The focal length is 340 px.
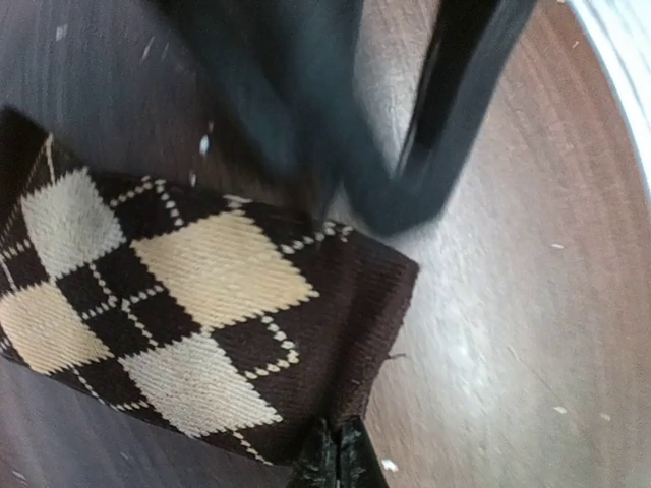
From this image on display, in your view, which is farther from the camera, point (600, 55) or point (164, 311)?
point (600, 55)

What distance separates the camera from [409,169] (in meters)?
0.11

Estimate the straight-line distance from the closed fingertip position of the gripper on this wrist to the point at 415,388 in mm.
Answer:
28

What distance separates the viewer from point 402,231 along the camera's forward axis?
104mm

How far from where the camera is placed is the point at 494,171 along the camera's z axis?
4.22 inches

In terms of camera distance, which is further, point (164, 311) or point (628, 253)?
point (628, 253)

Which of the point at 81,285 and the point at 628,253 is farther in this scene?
the point at 628,253

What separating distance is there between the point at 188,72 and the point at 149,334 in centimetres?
8.8

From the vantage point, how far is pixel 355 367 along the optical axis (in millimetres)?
95

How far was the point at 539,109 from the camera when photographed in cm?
11.1

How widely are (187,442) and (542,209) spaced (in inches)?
5.79

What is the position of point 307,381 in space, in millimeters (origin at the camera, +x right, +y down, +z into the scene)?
(-8, 37, 95)

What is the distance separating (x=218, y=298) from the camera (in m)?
0.09

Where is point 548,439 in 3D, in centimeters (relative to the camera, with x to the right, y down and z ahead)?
(8.6, 7.4, 10.5)

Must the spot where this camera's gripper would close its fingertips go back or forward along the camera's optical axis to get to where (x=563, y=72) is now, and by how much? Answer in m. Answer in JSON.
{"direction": "forward", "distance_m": 0.020}

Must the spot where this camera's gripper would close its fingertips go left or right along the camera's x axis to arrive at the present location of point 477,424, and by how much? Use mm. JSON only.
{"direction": "right", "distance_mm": 49}

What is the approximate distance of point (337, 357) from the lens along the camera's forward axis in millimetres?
96

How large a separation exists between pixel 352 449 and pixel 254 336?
4.1cm

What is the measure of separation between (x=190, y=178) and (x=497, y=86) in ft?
0.38

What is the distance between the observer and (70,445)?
0.293 ft

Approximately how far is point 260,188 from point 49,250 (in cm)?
7.8

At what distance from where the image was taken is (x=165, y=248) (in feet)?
0.30

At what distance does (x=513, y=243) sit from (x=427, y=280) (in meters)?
0.03

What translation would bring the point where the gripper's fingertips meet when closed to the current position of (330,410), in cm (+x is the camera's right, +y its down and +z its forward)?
(-0.2, -0.7, 0.2)

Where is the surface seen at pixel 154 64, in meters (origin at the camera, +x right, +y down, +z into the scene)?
(-0.065, -0.069, 0.099)
